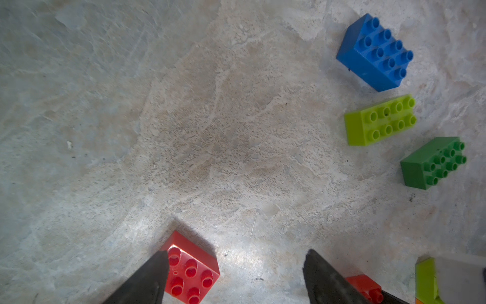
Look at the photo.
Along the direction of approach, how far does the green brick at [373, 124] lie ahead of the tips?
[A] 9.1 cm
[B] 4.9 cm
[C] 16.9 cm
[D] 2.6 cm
[A]
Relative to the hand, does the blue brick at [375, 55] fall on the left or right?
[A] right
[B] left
[A]
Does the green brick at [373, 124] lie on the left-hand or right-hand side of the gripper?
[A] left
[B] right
[B]
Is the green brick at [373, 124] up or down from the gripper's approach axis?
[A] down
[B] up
[B]
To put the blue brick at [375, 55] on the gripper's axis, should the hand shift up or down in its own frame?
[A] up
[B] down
[A]
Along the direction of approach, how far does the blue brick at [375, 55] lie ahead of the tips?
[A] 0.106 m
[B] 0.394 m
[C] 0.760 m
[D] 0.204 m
[A]
